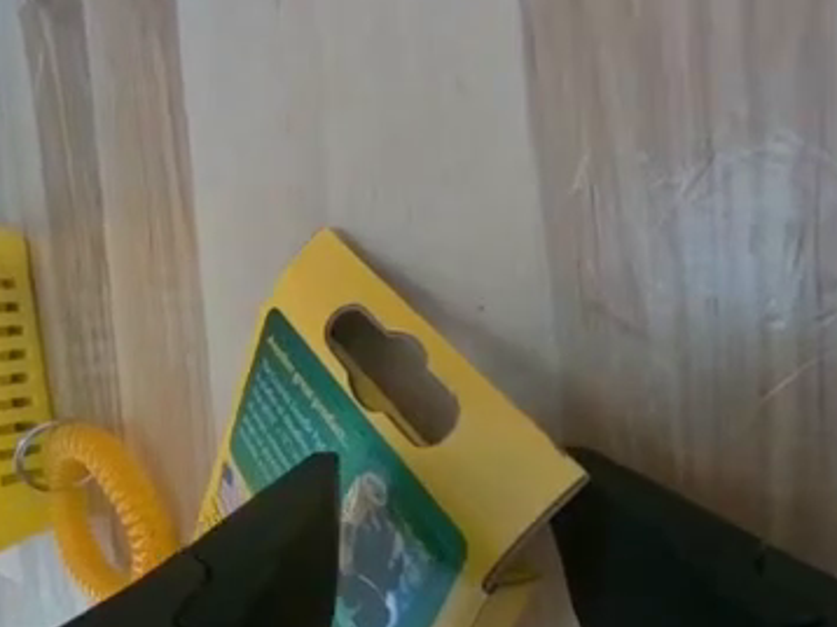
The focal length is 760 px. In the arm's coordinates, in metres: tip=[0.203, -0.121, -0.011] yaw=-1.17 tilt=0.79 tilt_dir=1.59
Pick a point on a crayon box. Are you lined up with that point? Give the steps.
Crayon box: pixel (375, 536)
Spot straight below the gripper: (460, 483)
Offset right in the picture ≈ -0.003 m
Offset up in the picture ≈ -0.004 m
Picture right, in the arm's axes = (cos(yaw), sin(yaw)) = (cos(-1.17), sin(-1.17)) = (0.390, -0.921)
Picture up, in the arm's axes = (-sin(yaw), cos(yaw)) = (0.921, 0.390)
Move = offset right × picture right + offset up × picture up = -0.003 × (0.390, -0.921) + (-0.004) × (0.921, 0.390) = (-0.005, 0.001) m
Target = tip + move = (0.203, -0.121) + (-0.005, 0.001) = (0.198, -0.120) m
Distance to move = √((-0.005)² + 0.001²) = 0.005 m
Lined up (within 0.02 m)? 0.005 < 0.02, so yes
